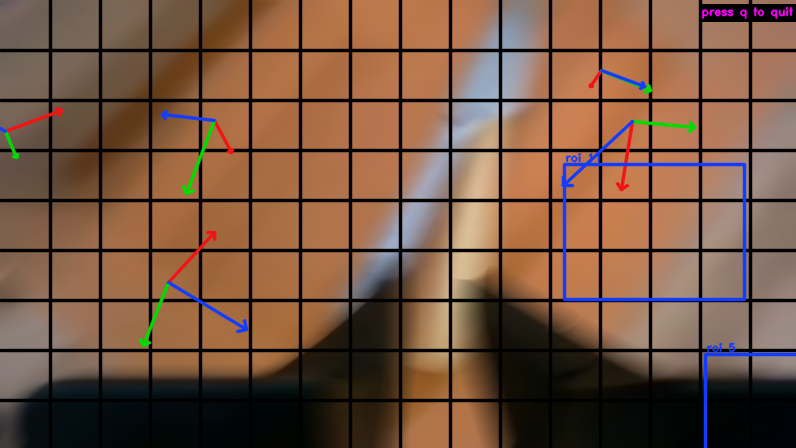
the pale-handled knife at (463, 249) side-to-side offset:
Right by 16 millimetres
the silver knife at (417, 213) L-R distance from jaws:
Left by 4 millimetres
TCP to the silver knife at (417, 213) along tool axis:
63 millimetres
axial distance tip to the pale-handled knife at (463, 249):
60 millimetres
